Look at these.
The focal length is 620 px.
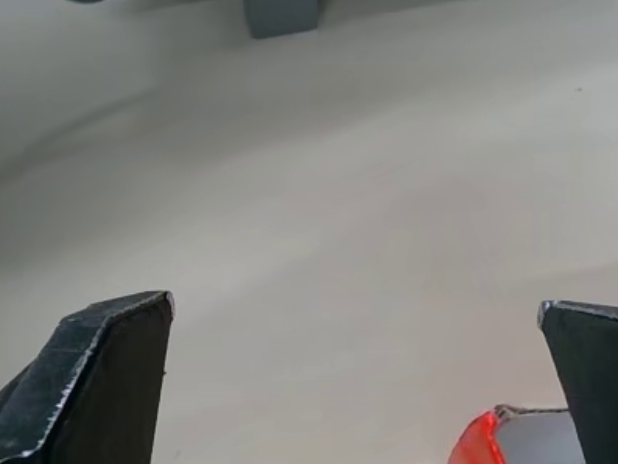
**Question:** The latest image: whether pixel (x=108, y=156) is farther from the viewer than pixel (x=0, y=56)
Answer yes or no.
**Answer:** no

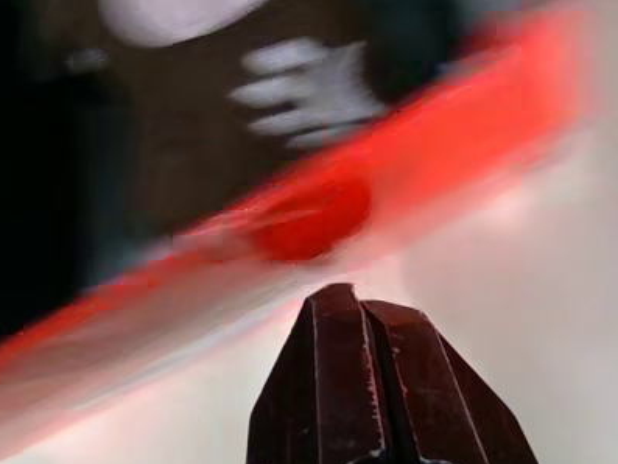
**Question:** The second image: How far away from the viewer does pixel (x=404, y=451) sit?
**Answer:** 2.5 in

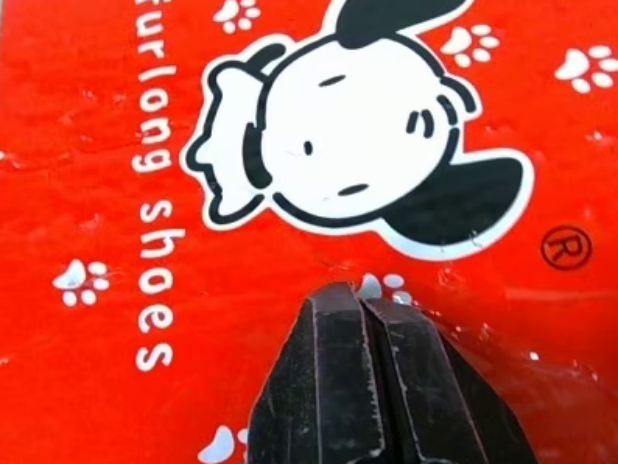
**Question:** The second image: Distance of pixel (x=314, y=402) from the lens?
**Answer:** 2.6 in

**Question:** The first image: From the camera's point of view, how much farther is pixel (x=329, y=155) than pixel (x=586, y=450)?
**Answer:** 8.6 in

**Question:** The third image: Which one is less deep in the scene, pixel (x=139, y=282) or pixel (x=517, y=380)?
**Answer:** pixel (x=517, y=380)

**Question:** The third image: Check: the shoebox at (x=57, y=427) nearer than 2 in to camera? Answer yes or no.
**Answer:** no

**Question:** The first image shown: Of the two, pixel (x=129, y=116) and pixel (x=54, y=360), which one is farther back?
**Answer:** pixel (x=129, y=116)

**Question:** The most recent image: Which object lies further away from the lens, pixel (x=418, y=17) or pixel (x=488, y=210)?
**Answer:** pixel (x=418, y=17)

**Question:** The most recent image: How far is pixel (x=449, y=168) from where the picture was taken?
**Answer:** 4.5 in

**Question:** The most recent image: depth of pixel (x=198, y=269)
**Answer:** 4.5 in

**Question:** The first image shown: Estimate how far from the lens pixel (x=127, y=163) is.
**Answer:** 12.1 in

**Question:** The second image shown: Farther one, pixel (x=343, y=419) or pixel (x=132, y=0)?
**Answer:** pixel (x=132, y=0)

